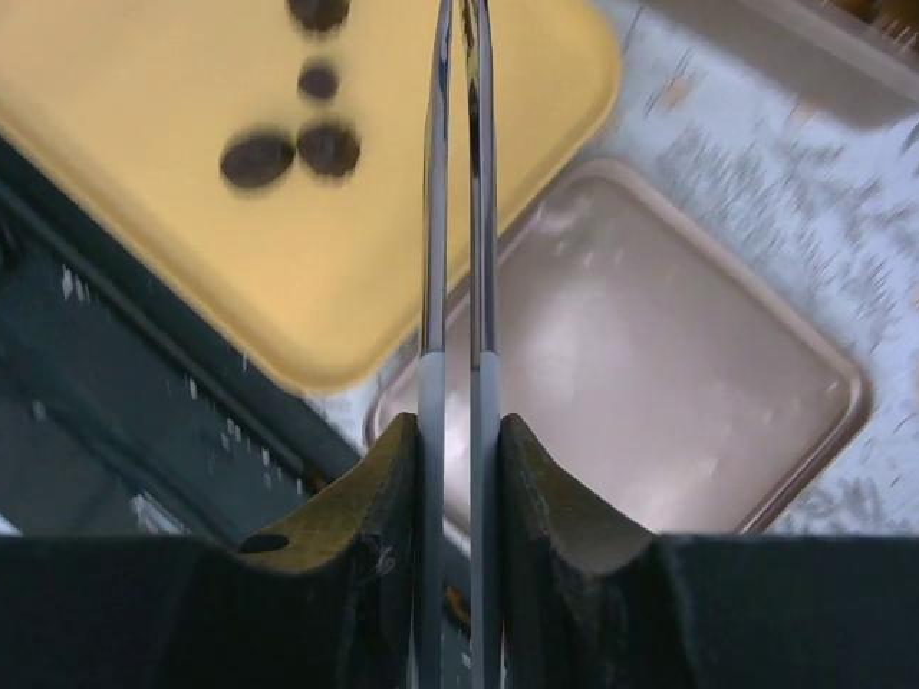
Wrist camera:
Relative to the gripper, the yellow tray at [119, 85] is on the left.
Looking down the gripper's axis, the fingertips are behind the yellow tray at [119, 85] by 204 millimetres.
